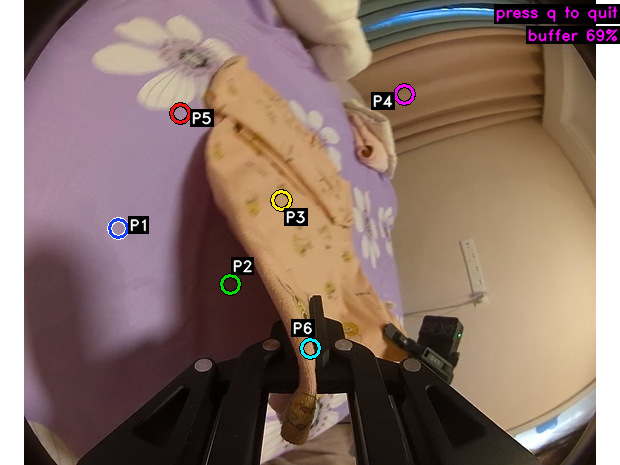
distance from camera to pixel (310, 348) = 81 millimeters.
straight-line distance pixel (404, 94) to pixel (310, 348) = 1628 millimeters.
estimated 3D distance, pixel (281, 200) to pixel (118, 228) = 174 millimeters.
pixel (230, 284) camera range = 170 millimeters.
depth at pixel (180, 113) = 160 millimeters.
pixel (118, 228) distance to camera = 101 millimeters.
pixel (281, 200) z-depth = 245 millimeters.
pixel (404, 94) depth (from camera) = 1135 millimeters.
